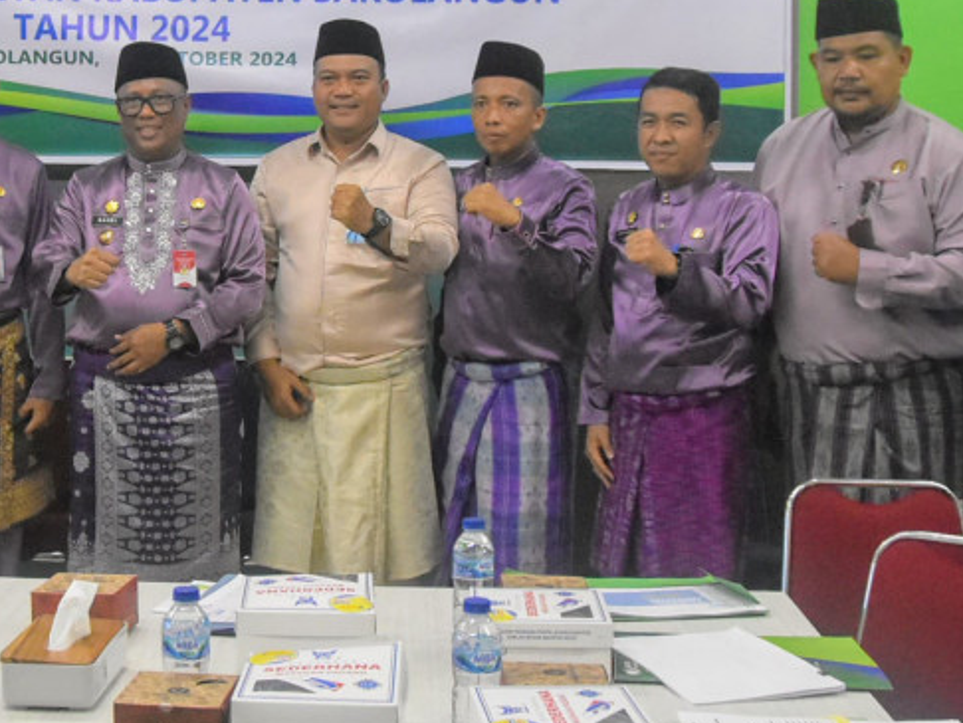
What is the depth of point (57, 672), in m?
2.037
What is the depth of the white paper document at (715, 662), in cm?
216.4
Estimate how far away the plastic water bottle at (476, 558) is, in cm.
230.5
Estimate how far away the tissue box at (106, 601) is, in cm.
230.5
